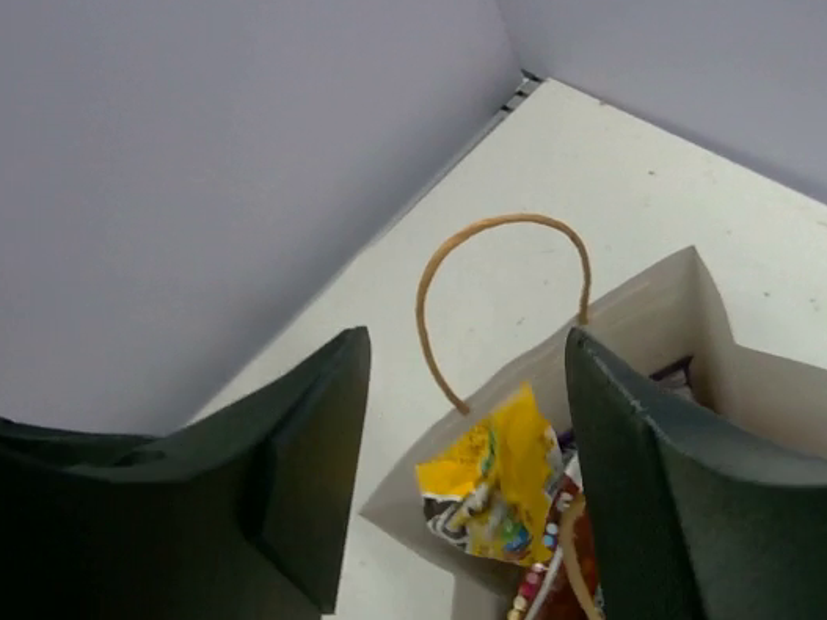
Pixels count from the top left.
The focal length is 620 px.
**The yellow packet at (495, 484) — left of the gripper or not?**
no

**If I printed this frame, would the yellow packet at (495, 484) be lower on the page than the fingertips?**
Yes.

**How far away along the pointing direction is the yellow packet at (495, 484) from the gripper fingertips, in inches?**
Approx. 0.9 inches.

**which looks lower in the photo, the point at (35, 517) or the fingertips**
The point at (35, 517).

